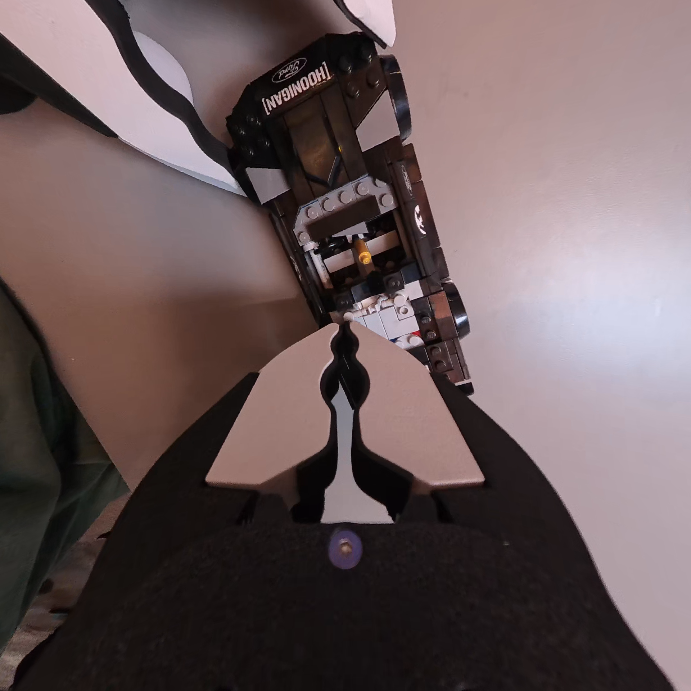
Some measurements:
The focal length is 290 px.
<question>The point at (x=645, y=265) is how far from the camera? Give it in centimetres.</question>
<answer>14.1</answer>
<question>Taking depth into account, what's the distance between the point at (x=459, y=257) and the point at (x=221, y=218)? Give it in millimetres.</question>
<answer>132</answer>
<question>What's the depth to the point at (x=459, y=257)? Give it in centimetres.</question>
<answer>15.2</answer>
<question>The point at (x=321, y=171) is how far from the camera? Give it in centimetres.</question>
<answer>12.0</answer>
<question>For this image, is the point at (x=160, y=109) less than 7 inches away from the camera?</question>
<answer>Yes.</answer>
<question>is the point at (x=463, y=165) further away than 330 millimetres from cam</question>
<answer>No.</answer>
